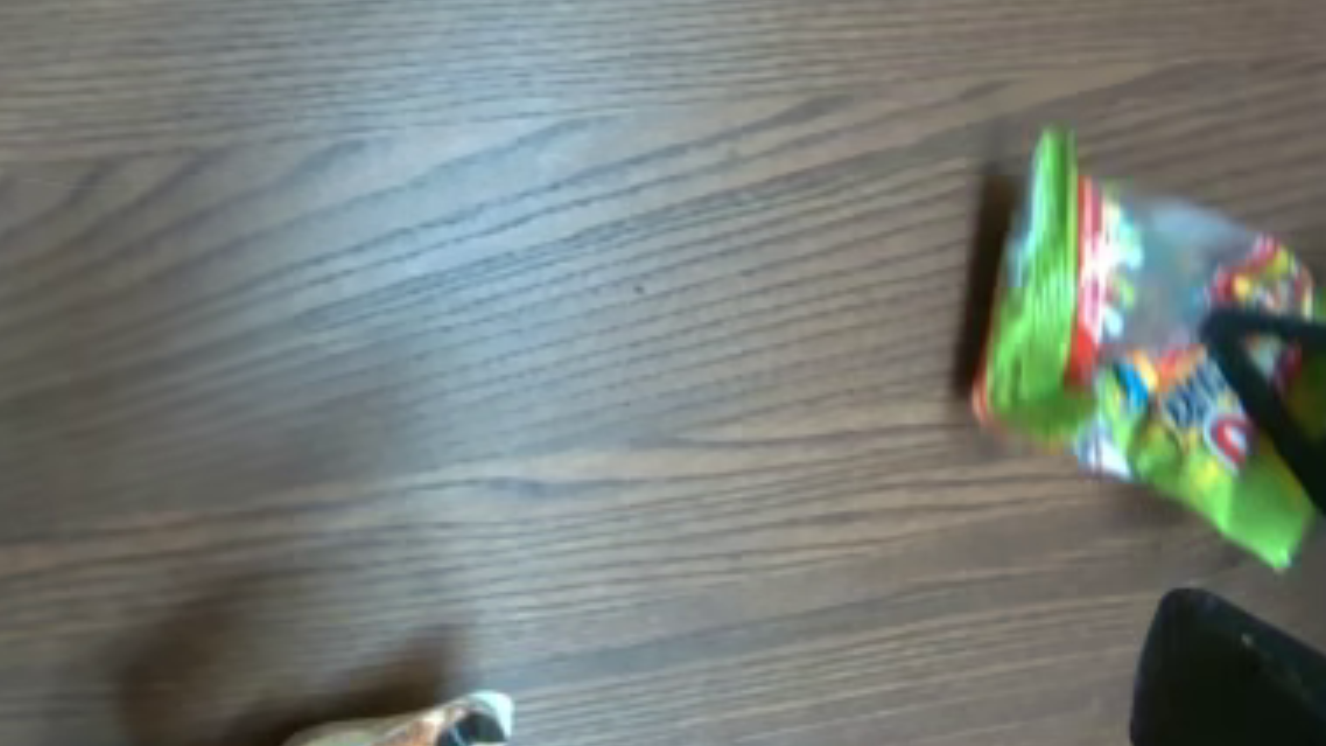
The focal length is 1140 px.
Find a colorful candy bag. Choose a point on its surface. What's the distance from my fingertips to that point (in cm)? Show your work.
Where the fingertips would meet: at (513, 651), depth ≈ 9.5 cm
Colorful candy bag: at (1103, 383), depth ≈ 43.8 cm
Forward = object depth − fingertip depth = 43.8 − 9.5 = 34.3 cm
Right of the fingertips ≈ 22.5 cm
Down from the fingertips ≈ 1.8 cm
Total distance = √(forward² + right² + down²) = √(34.3² + 22.5² + 1.8²) = 41.1 cm
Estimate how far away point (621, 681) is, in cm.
41.6
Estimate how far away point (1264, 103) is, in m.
0.482
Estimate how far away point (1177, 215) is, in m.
0.464
